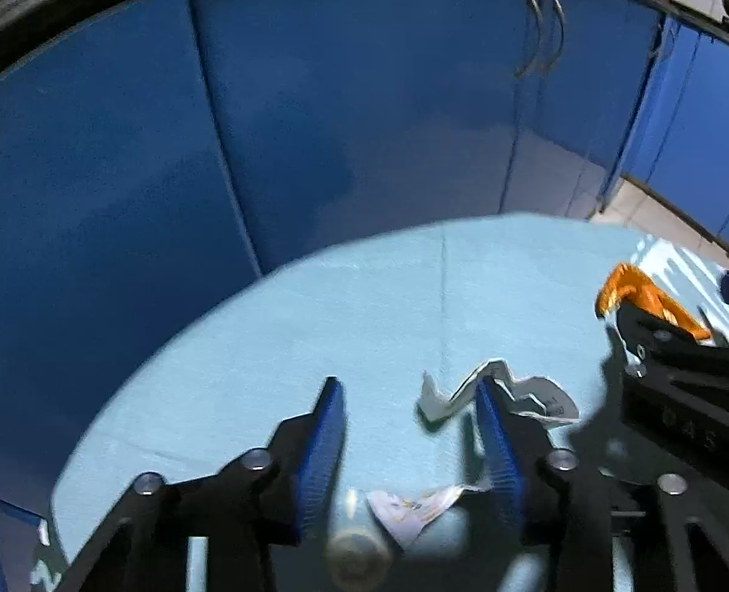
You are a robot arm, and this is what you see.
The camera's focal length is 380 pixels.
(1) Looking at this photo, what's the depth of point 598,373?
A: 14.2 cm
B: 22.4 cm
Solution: A
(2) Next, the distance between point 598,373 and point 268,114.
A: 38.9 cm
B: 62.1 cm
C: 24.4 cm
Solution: C
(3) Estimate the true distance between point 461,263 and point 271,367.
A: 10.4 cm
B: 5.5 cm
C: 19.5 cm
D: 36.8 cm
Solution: A
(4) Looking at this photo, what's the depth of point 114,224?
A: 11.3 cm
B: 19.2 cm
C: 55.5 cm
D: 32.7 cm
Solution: B
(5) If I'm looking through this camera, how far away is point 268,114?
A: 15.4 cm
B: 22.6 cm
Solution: B
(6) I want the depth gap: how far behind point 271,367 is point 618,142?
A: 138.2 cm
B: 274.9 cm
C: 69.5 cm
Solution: C
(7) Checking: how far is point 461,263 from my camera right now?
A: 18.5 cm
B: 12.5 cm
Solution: A
